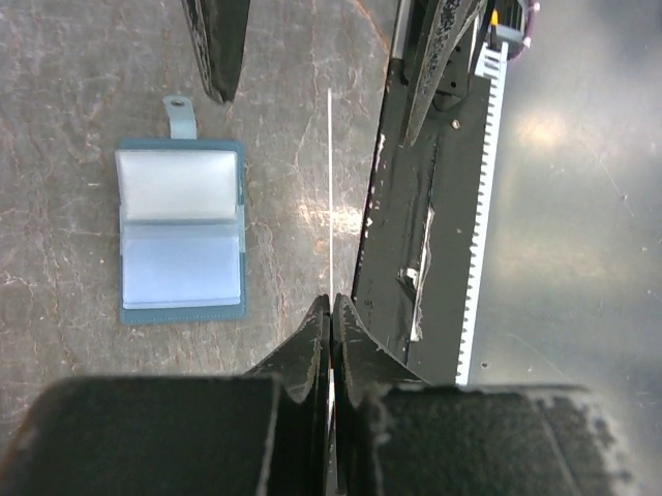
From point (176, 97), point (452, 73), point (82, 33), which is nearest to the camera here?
point (176, 97)

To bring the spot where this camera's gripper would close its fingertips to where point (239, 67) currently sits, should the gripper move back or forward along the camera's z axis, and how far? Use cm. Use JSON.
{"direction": "back", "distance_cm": 2.0}

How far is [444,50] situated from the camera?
100 millimetres

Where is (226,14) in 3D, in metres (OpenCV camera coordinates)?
(-0.031, -0.065, 0.112)

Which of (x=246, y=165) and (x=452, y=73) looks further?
(x=452, y=73)

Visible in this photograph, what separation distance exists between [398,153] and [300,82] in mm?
118

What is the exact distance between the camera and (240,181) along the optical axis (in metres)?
0.363

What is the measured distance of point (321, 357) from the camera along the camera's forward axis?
89 millimetres

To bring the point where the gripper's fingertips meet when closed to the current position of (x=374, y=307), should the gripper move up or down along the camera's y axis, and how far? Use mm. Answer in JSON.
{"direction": "down", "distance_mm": 36}

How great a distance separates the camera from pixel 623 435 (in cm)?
43.7

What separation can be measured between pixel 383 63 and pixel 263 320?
281mm

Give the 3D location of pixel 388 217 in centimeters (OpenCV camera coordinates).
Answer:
(5.0, -3.1, 39.7)

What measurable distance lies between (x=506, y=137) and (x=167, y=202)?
34.8 centimetres

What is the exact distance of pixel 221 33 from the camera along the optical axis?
11.2 centimetres

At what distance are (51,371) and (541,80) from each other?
1.829 feet

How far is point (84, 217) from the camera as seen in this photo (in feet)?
1.108

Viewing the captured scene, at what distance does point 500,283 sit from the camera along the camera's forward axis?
1.369 ft

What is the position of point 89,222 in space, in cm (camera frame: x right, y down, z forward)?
(-20.8, -2.2, 33.8)

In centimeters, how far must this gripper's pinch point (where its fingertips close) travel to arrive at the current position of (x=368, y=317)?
24.2

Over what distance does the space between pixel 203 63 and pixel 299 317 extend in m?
0.282

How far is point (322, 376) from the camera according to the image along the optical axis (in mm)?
75

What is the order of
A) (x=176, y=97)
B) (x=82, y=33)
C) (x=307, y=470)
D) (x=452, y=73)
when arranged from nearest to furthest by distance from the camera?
(x=307, y=470) → (x=176, y=97) → (x=82, y=33) → (x=452, y=73)

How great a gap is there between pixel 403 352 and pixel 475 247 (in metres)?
0.130

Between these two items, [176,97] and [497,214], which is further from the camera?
[497,214]

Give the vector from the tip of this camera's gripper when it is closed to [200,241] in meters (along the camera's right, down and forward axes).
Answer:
(-0.115, -0.026, 0.198)

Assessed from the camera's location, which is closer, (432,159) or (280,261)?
(280,261)

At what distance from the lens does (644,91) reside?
482 mm
